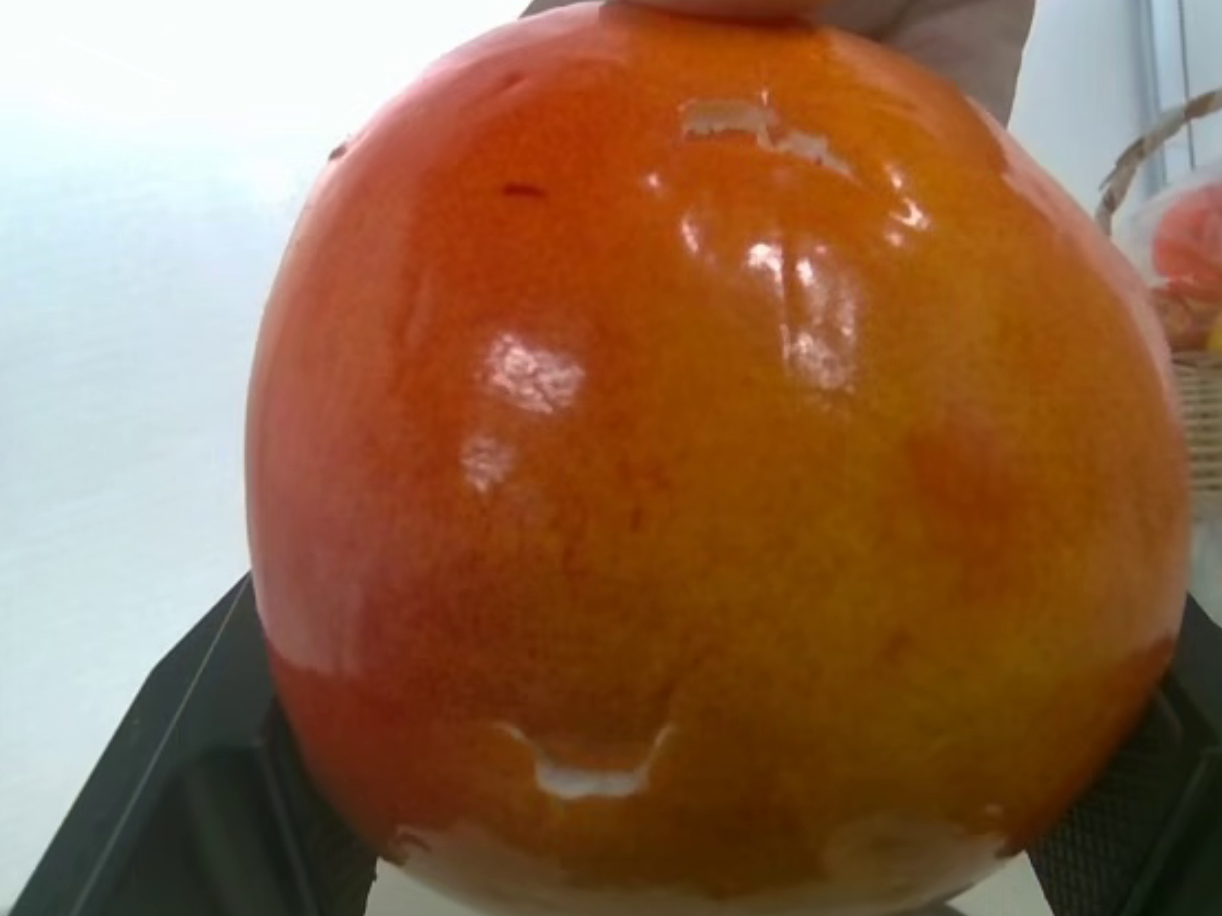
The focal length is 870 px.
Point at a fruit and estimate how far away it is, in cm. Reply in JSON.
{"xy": [710, 481], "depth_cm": 5.2}
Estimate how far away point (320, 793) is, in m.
0.07
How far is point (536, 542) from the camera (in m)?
0.05
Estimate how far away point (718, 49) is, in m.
0.06
